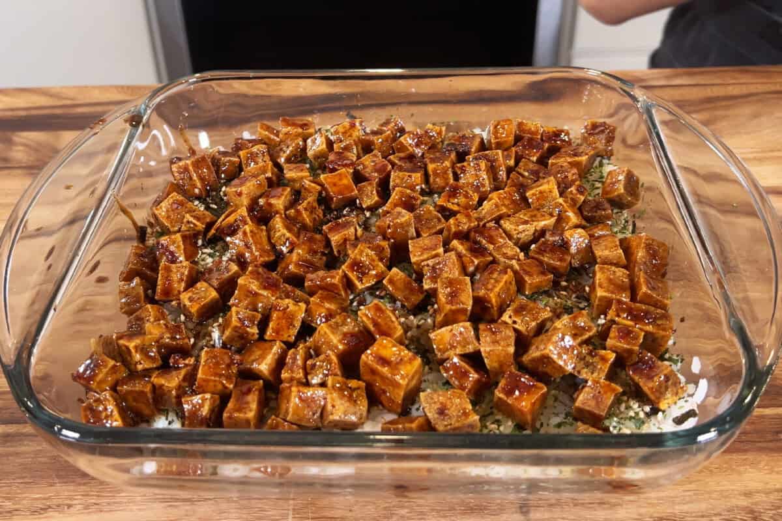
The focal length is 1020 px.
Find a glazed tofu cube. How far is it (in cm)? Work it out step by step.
Position in the image: (391, 374)
Opposite edges: (376, 340), (406, 409)
Size in the image = sqrt((406 - 376)**2 + (409 - 340)**2) = 75 px
Actual size ~ 3.5 cm
Distance from the camera = focal length * actual size / size in the image = 1020 * 3.5 / 75 = 47.6 cm
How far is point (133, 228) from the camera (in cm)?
56.1
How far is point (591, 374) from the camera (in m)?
0.48
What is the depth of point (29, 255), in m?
0.52
